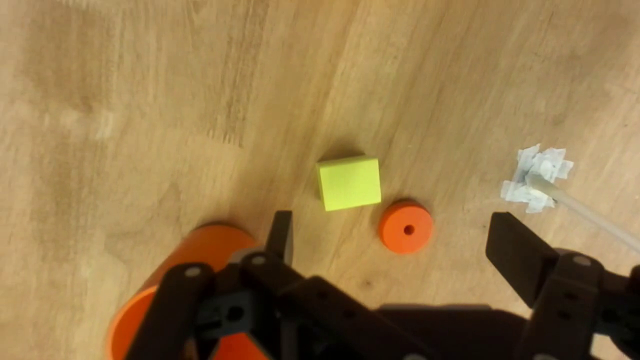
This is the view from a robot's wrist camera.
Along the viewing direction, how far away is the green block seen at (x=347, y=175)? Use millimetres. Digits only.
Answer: 211
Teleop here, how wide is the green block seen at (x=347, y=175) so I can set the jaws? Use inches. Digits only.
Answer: 1.4
